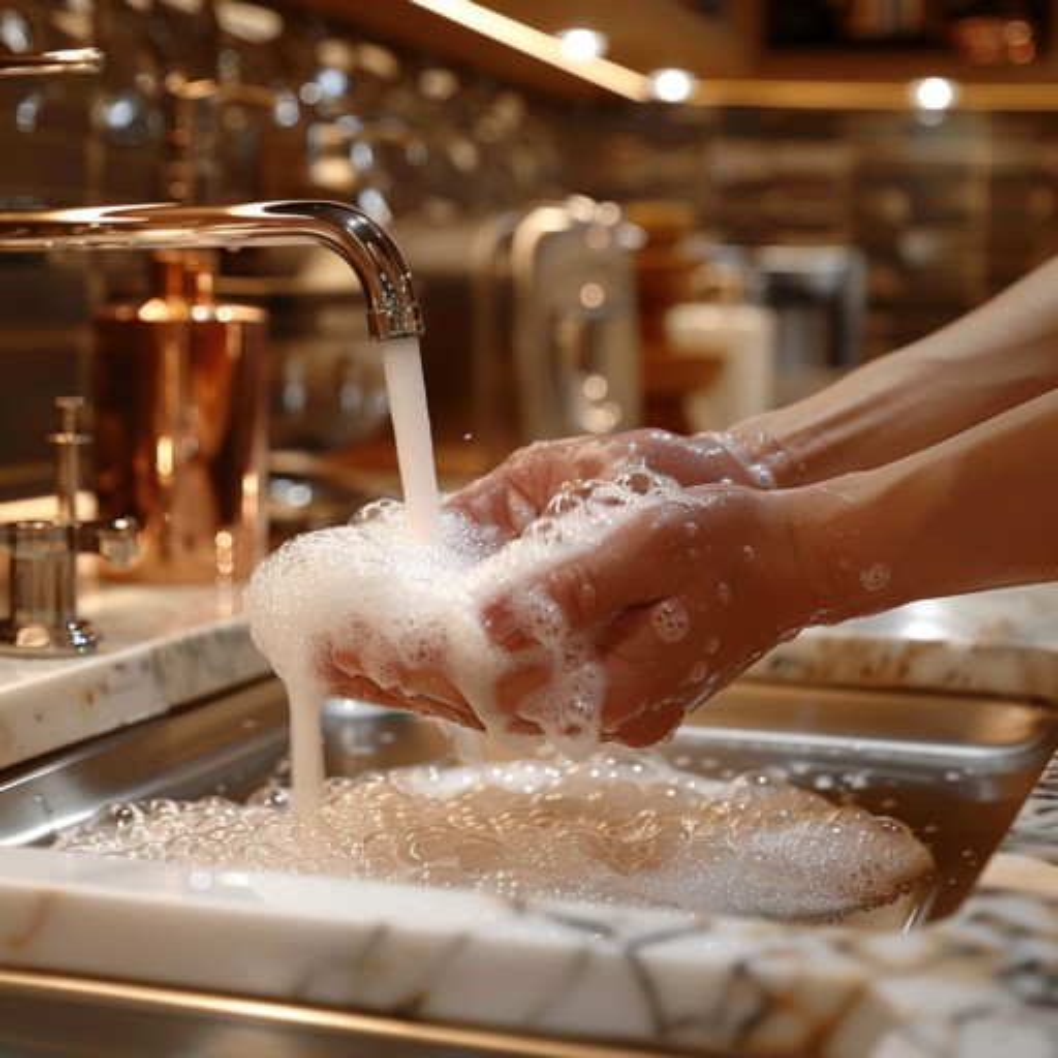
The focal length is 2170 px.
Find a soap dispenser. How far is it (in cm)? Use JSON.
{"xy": [184, 401], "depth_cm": 94.9}
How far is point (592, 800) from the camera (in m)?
0.780
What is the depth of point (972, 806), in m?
0.777
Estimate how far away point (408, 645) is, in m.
0.648
